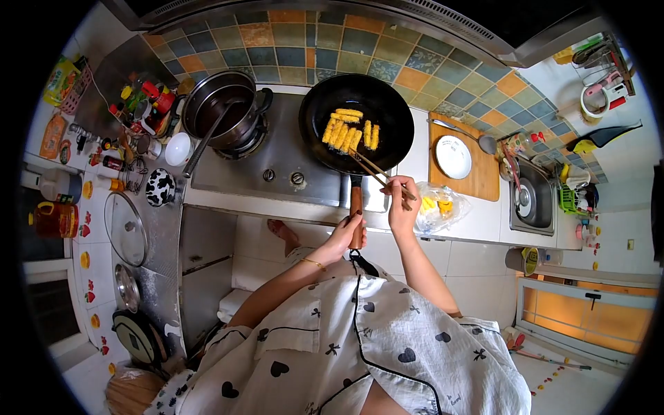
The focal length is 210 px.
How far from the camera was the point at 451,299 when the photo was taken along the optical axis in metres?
0.361

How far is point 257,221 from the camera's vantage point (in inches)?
64.59

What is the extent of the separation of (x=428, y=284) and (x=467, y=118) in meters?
0.705

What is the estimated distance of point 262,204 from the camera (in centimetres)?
64.1

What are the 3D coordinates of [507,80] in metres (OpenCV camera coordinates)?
(0.507, -0.409, 0.406)

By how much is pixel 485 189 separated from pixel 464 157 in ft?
0.558

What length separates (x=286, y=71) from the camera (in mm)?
596

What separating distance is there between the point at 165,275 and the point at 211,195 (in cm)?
35.0

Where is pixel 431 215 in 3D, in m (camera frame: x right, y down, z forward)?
(0.313, 0.006, 0.704)

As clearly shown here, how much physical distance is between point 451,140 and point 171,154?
103.5cm

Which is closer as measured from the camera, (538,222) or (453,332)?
(453,332)

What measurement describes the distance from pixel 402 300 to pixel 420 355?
0.418ft

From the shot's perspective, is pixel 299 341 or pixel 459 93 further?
pixel 459 93

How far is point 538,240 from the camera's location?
2.702 ft

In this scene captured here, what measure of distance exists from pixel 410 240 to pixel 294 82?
25.95 inches

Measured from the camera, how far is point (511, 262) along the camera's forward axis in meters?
1.502

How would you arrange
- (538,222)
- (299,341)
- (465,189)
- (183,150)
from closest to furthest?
1. (299,341)
2. (183,150)
3. (465,189)
4. (538,222)

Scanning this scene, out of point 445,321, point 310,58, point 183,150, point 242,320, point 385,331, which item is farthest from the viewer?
point 183,150

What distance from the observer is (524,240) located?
31.47 inches

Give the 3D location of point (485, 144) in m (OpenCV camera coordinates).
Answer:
(0.626, -0.301, 0.743)

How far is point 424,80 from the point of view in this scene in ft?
1.838

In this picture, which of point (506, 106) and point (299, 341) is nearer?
point (299, 341)

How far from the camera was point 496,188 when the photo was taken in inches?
29.82
